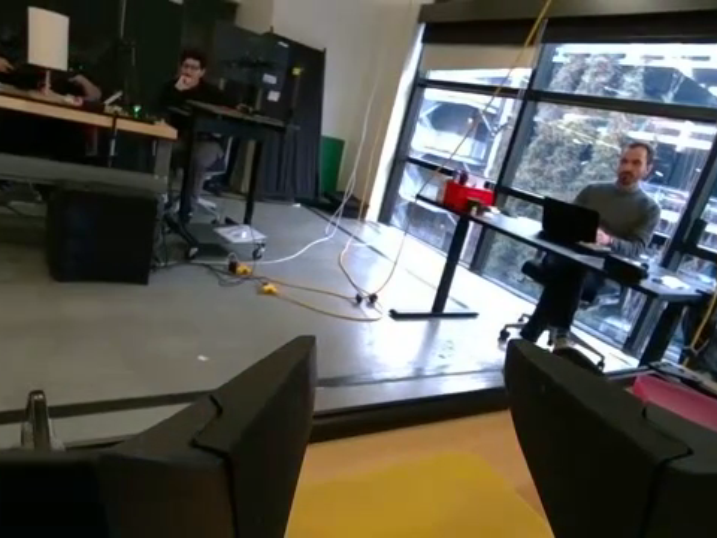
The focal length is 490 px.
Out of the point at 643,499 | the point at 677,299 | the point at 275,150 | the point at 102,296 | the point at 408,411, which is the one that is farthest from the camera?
the point at 275,150

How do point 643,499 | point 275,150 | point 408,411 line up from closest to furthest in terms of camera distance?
point 643,499 → point 408,411 → point 275,150

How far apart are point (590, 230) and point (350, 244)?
2.379 m

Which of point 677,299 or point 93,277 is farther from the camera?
point 93,277

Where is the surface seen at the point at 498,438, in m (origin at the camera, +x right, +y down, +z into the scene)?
(0.146, 0.177, 0.500)

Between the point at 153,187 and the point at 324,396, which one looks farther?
the point at 153,187

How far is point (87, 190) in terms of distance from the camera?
94.61 inches

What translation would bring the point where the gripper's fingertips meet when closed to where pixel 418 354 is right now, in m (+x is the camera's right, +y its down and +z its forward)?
(0.318, 0.448, 2.518)

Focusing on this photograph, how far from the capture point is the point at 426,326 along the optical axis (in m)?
3.025

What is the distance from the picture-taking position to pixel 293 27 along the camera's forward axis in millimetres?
4745

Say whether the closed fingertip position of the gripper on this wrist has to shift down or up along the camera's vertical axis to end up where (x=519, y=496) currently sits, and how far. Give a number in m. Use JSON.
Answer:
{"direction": "down", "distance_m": 0.132}

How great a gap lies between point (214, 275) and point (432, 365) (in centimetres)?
144.2

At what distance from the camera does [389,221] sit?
546.3 centimetres

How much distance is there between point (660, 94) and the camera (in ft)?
10.932

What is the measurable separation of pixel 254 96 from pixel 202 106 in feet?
1.103

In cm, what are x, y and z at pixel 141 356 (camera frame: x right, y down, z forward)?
(-90.3, 36.4, 201.0)

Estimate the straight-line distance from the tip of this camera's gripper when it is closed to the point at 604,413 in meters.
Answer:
0.047

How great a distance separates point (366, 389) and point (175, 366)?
82.1 centimetres

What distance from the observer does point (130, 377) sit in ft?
6.109

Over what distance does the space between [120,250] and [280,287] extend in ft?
3.111

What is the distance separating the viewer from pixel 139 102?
3176 millimetres

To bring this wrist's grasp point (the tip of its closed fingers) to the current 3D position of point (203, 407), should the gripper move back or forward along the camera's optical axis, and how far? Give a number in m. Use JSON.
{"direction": "back", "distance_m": 0.039}

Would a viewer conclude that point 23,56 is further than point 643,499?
Yes

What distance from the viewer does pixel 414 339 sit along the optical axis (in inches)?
110.50

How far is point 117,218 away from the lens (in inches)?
98.65

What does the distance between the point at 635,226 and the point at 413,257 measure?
2.002 meters

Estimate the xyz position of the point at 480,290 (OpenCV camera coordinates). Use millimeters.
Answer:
(1027, 184, 4067)
